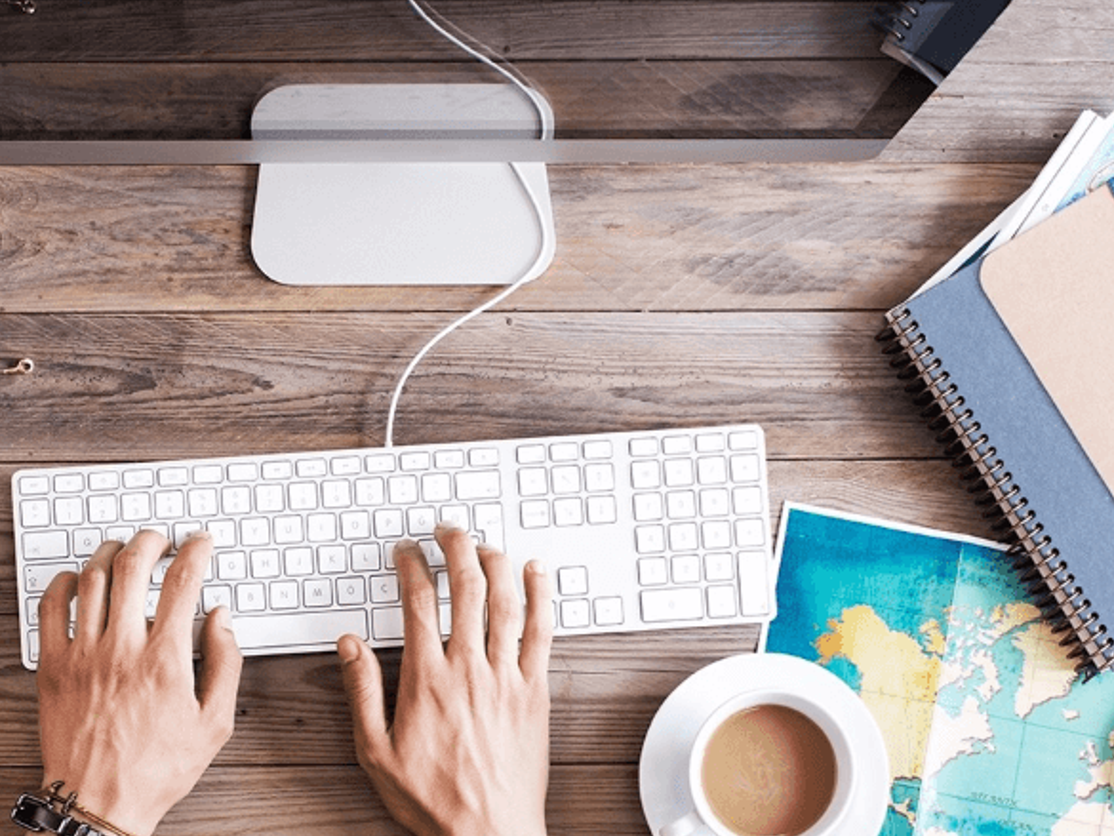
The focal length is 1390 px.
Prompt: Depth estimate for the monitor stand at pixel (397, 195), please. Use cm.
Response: ~79.3 centimeters.

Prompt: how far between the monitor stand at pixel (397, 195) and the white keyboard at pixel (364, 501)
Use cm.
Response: ~17.7 centimeters.

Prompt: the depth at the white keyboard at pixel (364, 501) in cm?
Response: ~77.9 centimeters.

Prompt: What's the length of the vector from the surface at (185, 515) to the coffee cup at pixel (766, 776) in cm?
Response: ~35.2 centimeters.

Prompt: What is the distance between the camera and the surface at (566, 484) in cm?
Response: ~78.0 centimeters.

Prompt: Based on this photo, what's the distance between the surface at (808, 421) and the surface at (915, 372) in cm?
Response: ~6.7 centimeters.

